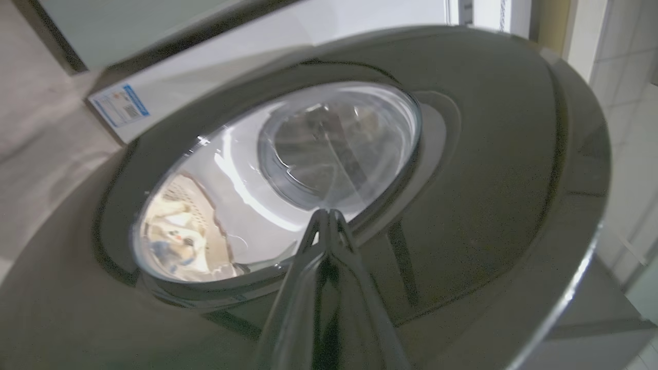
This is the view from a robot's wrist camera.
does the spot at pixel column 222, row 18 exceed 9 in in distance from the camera Yes
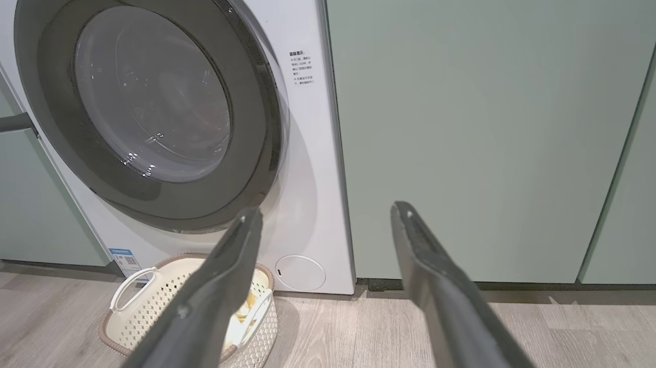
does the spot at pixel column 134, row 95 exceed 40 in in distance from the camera No
